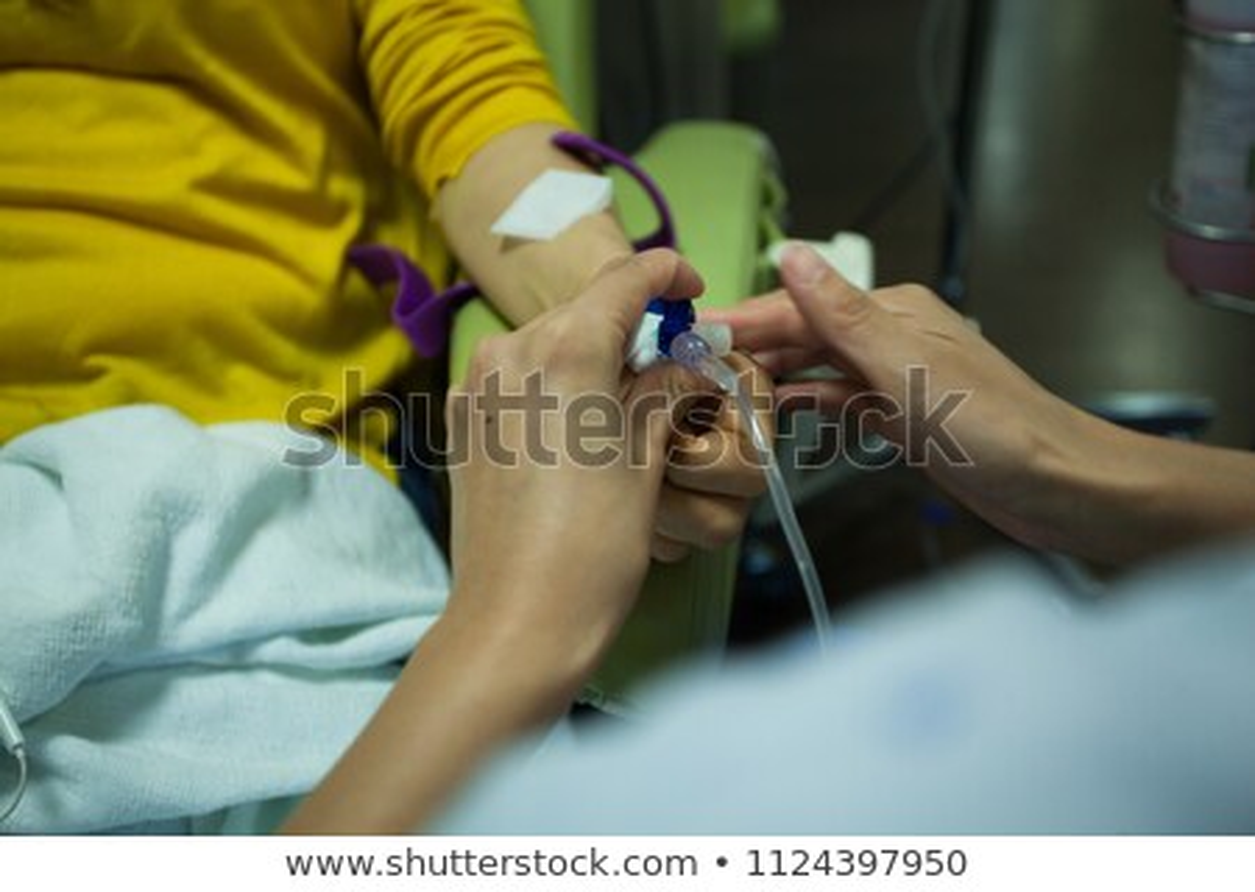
Input: The green armrest or the surface at column 469, row 673, which one's closer?
Output: the surface at column 469, row 673
Input: In this image, is the surface at column 230, row 135 over 50 centimeters away from the camera? Yes or no?
Output: yes
Input: Let me know the depth of the surface at column 110, row 500.
Output: approximately 82.3 centimeters
Input: Can you measure the surface at column 469, row 673 to the green armrest at column 729, row 268?
Output: approximately 29.6 centimeters
Input: I'm wondering how far the surface at column 110, row 500 is from the surface at column 29, row 252.
Output: approximately 17.3 centimeters
